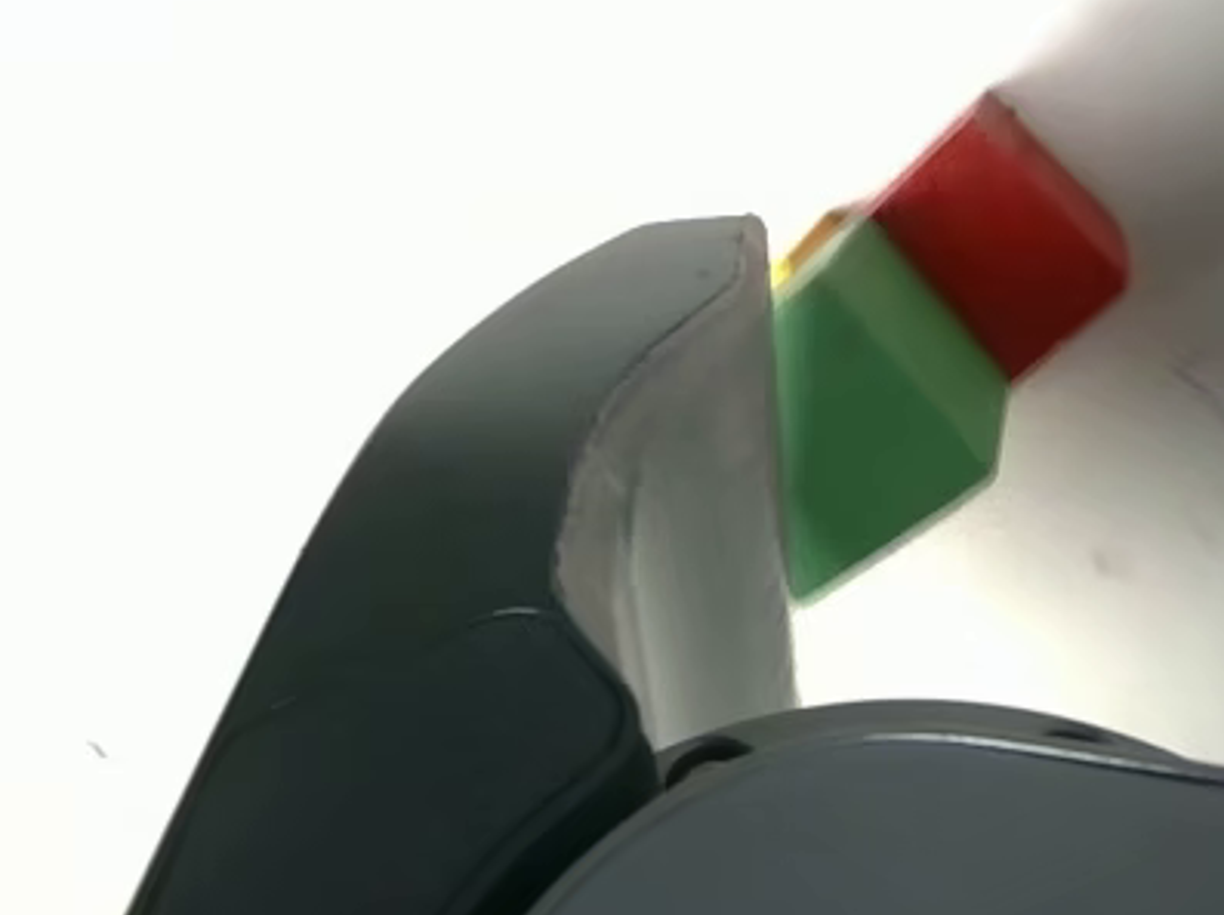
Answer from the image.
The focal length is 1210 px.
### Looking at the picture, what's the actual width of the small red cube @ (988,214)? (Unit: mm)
42 millimeters

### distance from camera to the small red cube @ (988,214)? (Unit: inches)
9 inches

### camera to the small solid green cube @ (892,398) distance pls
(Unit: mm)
197 millimeters

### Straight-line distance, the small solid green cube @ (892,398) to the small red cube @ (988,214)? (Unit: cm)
4 centimeters

